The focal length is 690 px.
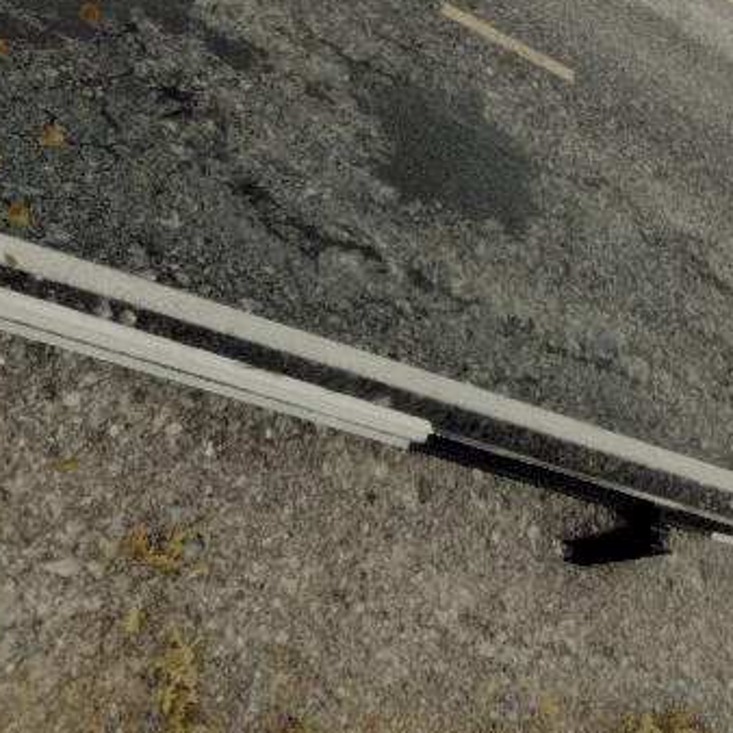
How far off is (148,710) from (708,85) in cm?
830

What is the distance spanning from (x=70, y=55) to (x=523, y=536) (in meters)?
4.31

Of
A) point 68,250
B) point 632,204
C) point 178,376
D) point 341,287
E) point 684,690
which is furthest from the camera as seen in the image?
point 632,204

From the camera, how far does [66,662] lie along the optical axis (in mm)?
3396

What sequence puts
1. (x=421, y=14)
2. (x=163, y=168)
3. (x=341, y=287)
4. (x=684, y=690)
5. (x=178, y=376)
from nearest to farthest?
(x=178, y=376) → (x=163, y=168) → (x=341, y=287) → (x=684, y=690) → (x=421, y=14)

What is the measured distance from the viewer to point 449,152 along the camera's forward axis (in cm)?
545

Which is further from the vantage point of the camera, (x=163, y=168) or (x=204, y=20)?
(x=204, y=20)

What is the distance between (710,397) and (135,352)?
15.9 ft

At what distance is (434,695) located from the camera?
4194 millimetres

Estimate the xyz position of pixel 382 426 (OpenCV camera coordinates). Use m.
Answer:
(0.08, 0.30, 3.74)

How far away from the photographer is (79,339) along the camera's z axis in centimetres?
312

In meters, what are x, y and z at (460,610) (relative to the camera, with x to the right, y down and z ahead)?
(0.58, 1.47, 4.45)

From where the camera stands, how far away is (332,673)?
396 centimetres

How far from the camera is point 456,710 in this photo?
4.23 m

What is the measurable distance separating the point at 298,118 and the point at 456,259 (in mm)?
1553

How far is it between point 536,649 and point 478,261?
2659 millimetres

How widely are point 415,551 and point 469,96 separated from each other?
12.3 ft

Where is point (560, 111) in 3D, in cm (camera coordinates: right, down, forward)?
(182, -240, 631)

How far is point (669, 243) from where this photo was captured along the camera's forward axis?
6382 millimetres

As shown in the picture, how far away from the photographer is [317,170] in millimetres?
4789

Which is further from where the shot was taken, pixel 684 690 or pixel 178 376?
pixel 684 690

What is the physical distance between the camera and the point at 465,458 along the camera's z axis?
415 centimetres

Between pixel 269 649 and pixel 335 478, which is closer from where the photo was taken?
pixel 269 649
